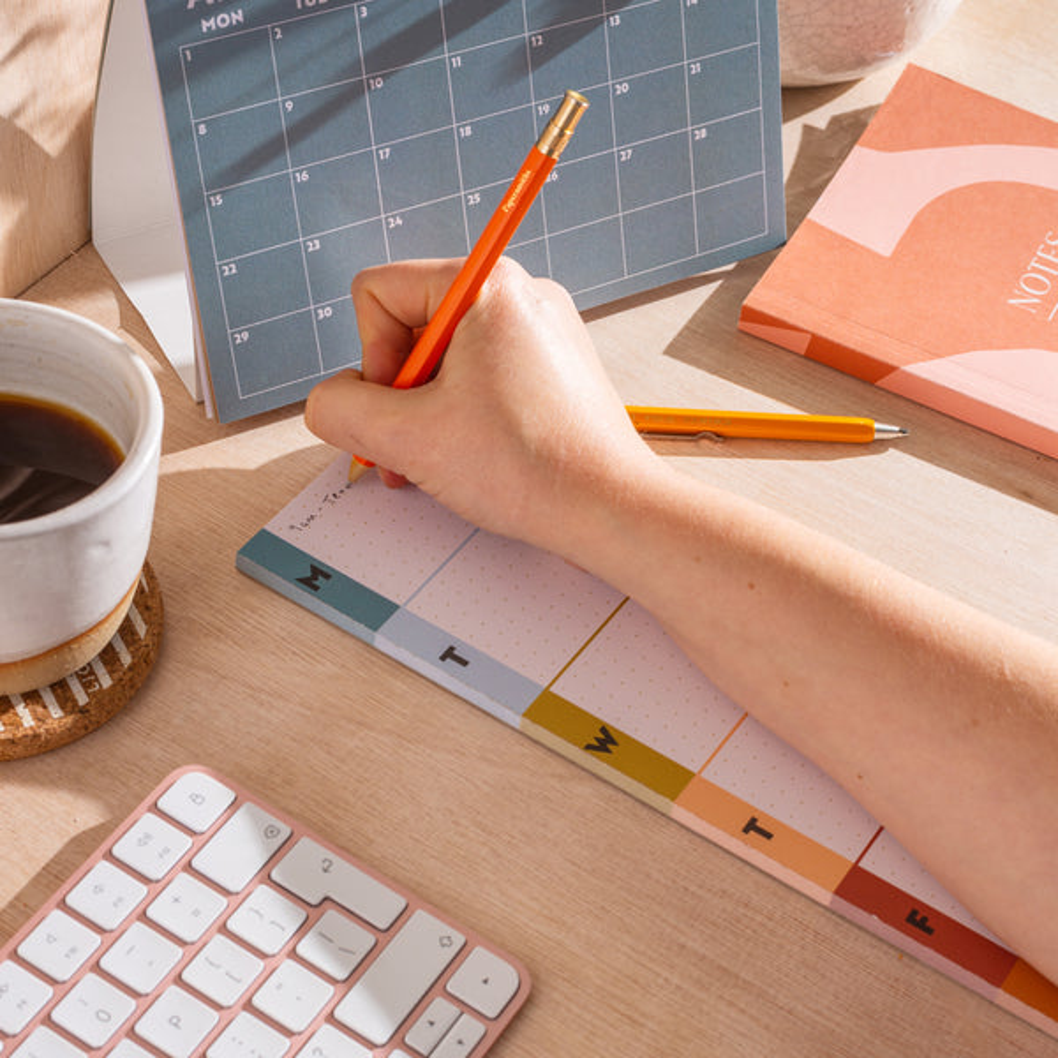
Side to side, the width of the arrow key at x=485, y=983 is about 1.6 cm.
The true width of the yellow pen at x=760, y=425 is 0.8 cm.
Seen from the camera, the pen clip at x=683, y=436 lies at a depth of 66.0 cm.
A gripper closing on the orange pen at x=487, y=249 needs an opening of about 0.7 cm.
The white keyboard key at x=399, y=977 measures 1.5 cm across.
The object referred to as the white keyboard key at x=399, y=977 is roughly 3.7 cm long.
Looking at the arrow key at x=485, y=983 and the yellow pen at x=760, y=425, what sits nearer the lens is the arrow key.
